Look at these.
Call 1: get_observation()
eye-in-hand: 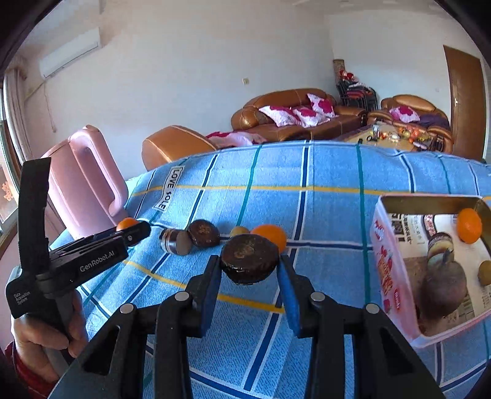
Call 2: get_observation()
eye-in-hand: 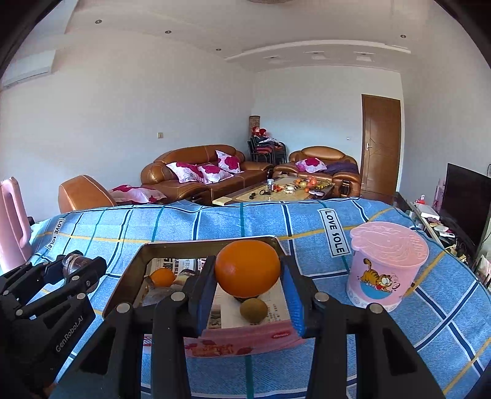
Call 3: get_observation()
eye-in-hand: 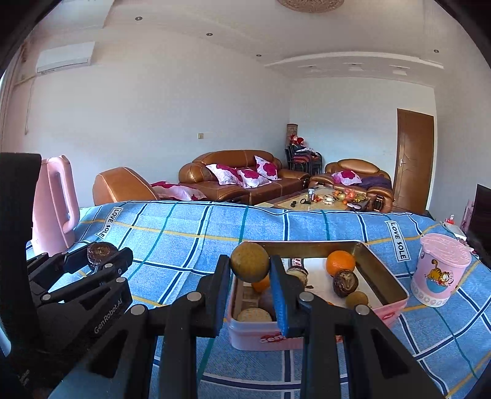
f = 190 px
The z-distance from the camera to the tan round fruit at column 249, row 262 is 4.4 inches.
